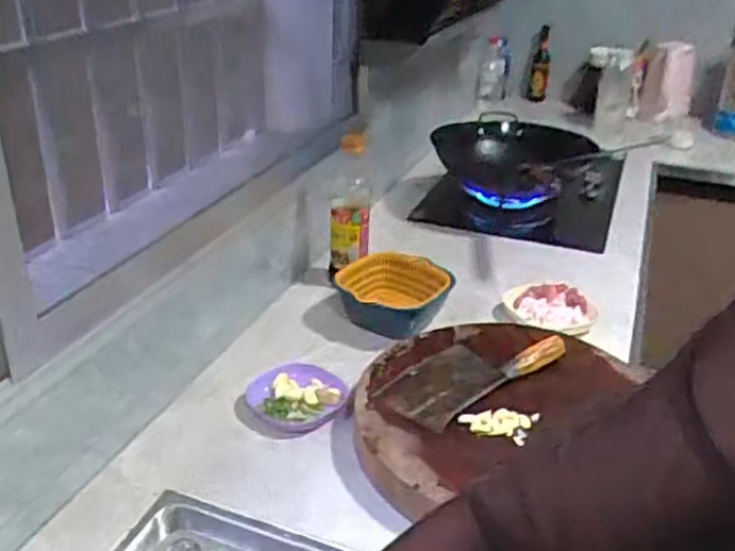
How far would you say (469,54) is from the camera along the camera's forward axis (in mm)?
2427

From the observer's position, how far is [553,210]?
1.650 metres

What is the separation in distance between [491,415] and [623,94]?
5.610 ft

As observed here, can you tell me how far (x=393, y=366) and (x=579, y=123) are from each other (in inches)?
75.87

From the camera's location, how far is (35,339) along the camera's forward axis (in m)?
0.773

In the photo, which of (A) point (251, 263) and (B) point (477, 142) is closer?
(A) point (251, 263)

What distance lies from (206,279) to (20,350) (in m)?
0.394

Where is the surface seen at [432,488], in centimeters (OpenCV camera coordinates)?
(7.3, 23.9, 82.4)

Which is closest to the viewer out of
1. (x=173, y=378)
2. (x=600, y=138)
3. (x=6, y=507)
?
(x=6, y=507)

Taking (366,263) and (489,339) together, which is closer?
(489,339)

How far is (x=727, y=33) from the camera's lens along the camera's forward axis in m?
2.266

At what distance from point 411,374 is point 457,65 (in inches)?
64.92

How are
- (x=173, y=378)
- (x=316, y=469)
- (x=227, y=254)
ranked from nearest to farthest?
(x=316, y=469)
(x=173, y=378)
(x=227, y=254)

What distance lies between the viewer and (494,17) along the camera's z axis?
2422 millimetres

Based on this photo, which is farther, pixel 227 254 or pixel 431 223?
pixel 431 223

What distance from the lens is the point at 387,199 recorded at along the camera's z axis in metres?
1.851

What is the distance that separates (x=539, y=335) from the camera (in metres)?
1.121

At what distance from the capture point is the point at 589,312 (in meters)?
1.264

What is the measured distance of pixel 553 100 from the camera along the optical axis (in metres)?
2.509

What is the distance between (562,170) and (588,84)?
3.398 feet

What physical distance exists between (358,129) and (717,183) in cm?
108.2

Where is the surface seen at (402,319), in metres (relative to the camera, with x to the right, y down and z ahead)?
(0.056, 0.070, 1.172)

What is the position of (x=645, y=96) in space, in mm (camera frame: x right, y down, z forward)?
(899, -581, 2405)
